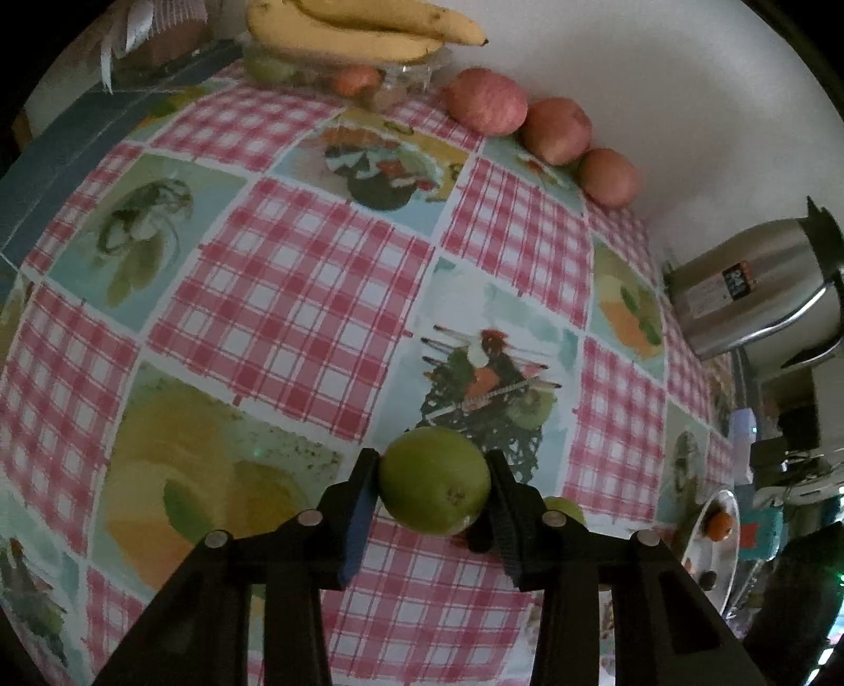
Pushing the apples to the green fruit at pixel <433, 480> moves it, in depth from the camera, closer
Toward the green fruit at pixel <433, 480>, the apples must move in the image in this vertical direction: down.
